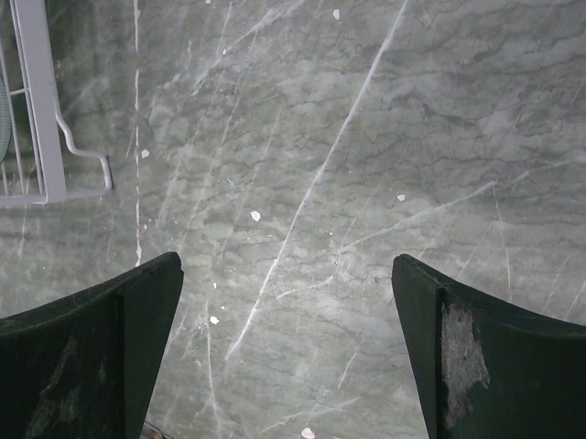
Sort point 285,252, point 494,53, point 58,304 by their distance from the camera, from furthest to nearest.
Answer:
1. point 285,252
2. point 494,53
3. point 58,304

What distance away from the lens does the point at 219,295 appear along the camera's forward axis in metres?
0.272

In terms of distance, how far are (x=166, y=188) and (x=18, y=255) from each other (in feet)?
0.839

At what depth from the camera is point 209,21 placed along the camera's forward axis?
238 millimetres

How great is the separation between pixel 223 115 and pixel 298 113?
0.189 feet

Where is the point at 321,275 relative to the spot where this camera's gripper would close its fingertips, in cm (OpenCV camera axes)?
(1.7, 2.1, 8.0)

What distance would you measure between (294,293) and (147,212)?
0.143 meters

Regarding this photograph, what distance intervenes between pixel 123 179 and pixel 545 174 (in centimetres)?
29.7

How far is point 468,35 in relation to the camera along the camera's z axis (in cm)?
17.2

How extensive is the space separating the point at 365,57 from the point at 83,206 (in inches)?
11.22

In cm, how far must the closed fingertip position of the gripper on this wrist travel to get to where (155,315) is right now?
5.7

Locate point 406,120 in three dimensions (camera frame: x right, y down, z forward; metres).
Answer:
(0.057, -0.052, 0.191)

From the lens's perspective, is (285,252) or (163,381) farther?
(163,381)

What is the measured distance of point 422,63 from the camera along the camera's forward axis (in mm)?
183

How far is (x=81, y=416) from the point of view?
0.263ft

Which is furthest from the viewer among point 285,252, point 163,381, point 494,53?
point 163,381

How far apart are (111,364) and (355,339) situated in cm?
16.3

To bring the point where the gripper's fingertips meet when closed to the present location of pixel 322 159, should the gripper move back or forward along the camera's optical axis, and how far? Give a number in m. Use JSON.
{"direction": "forward", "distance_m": 0.067}

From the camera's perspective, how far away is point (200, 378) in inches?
11.67

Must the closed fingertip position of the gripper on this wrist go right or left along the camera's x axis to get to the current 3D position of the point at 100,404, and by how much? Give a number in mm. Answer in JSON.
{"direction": "left", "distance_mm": 46}

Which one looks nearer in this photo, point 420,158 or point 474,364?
point 474,364

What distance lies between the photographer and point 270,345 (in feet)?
0.845

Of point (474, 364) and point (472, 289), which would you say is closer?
point (474, 364)

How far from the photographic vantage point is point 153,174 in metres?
0.284

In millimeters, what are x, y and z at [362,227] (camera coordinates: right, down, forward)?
(37, 6, 212)

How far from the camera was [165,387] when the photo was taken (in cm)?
32.0

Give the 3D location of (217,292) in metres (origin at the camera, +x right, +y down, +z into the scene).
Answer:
(-0.062, 0.057, 0.273)
